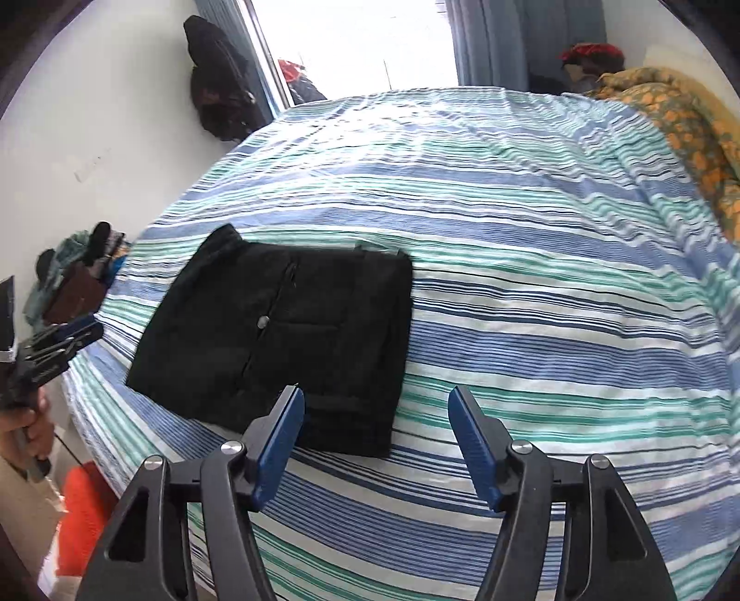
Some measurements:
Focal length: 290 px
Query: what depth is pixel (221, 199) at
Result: Around 70.0cm.
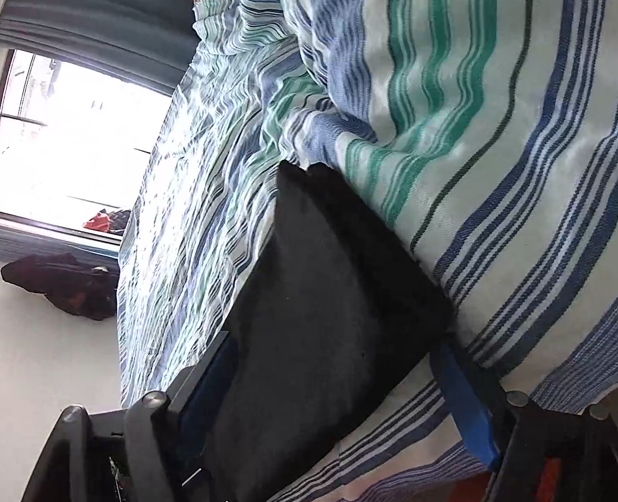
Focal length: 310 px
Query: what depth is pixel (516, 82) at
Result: Around 8.6cm.
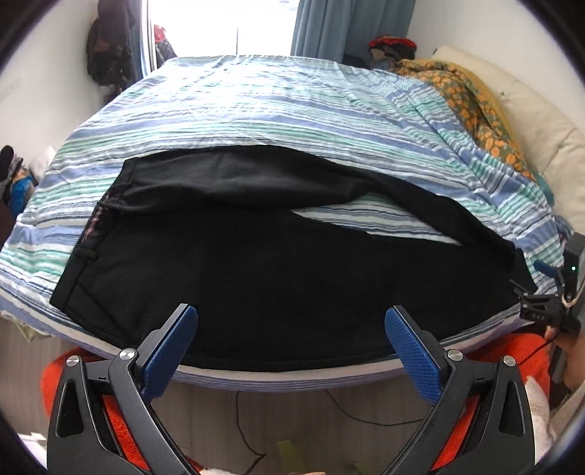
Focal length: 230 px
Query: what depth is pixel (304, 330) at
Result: Around 25.0cm.
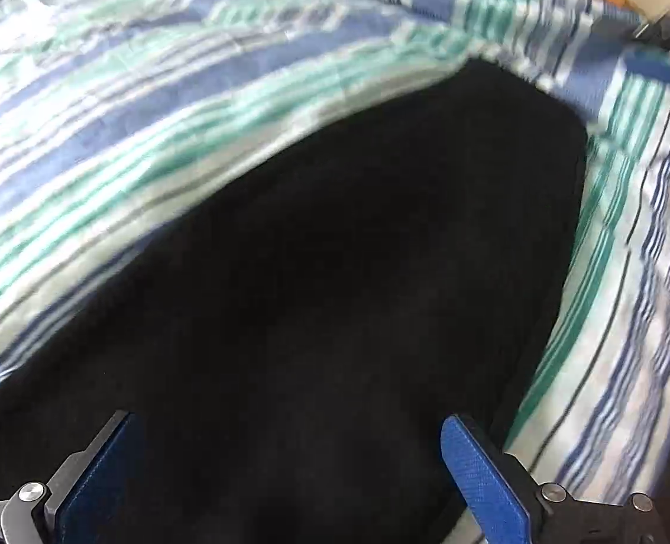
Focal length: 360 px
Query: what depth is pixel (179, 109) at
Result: Around 21.2cm.
